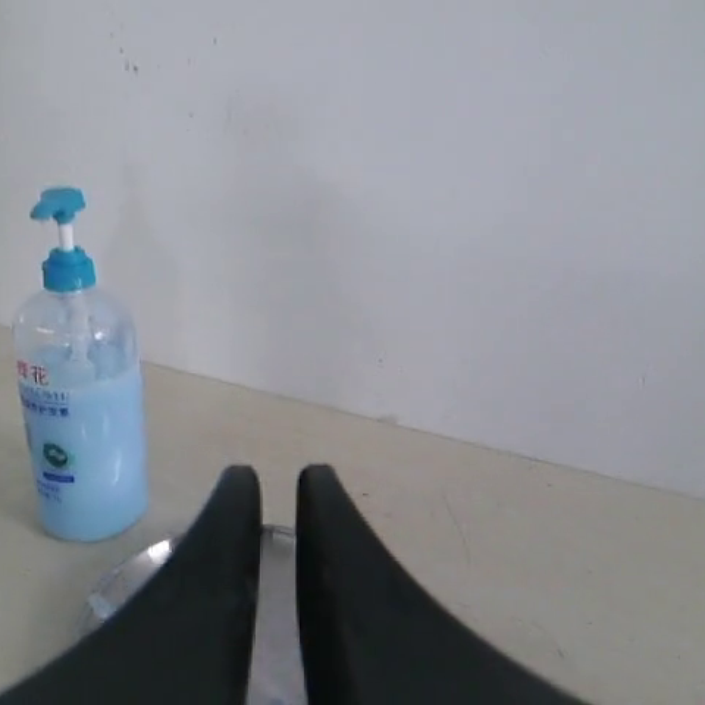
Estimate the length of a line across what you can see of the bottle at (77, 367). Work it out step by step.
Actual span ≈ 27.4 cm
Edge pixels: (55, 188), (99, 539)
Span in the image = √((99 - 55)² + (539 - 188)²) = 354 px
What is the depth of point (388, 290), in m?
0.668
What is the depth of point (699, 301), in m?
0.559
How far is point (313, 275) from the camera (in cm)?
69.6
